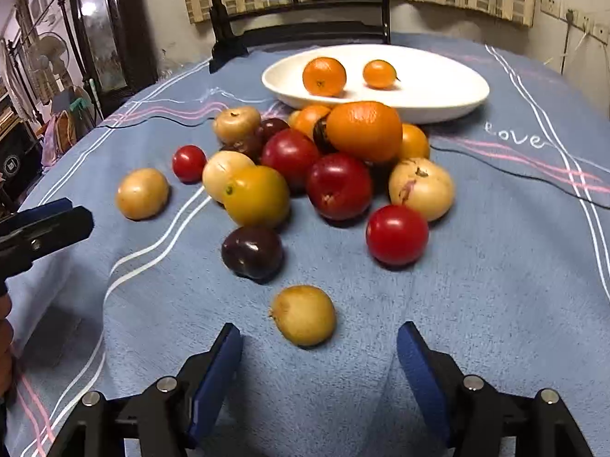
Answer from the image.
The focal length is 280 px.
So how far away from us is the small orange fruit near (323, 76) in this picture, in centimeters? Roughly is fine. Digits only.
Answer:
24
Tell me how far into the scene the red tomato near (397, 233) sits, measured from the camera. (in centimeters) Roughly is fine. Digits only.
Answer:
13
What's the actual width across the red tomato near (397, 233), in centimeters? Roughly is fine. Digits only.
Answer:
3
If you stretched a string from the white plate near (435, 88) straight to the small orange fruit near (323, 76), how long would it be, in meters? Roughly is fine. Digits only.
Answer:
0.15
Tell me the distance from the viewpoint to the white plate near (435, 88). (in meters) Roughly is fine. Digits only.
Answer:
0.28
